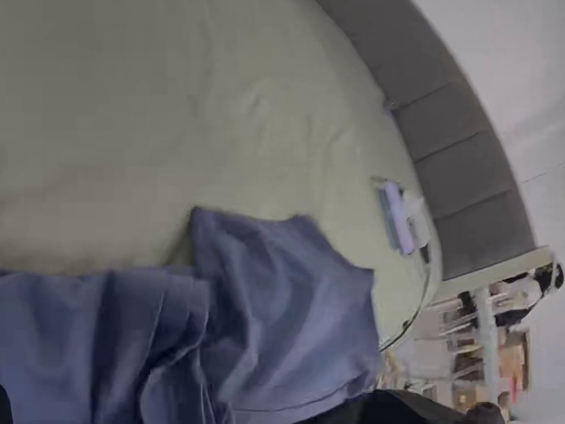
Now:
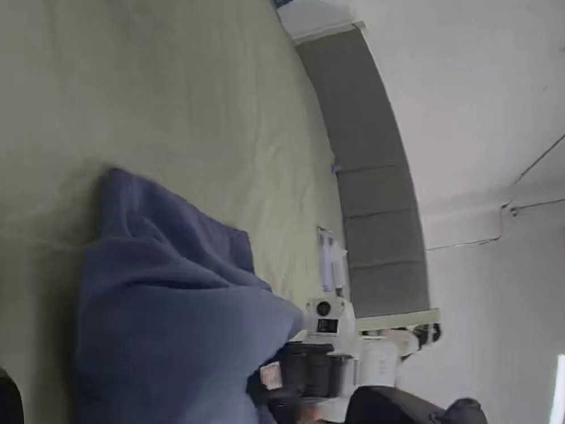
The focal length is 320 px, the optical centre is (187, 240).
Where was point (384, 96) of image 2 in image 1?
[416, 11]
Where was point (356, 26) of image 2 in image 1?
out of view
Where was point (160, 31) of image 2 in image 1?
out of view
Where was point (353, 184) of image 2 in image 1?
[414, 120]
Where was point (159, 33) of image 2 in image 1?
out of view
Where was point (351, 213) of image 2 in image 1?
[420, 153]
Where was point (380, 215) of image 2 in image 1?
[452, 147]
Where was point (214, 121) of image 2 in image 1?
[86, 90]
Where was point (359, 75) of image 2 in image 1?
out of view
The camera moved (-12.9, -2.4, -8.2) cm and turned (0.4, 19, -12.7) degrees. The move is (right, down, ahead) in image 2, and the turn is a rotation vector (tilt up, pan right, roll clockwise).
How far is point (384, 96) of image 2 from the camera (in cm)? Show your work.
Same point in image 1: (416, 11)
Lens distortion: too large to triangulate
Depth: about 93.5 cm
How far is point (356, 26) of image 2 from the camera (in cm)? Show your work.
Same point in image 1: out of view, so can't triangulate
Depth: about 101.8 cm
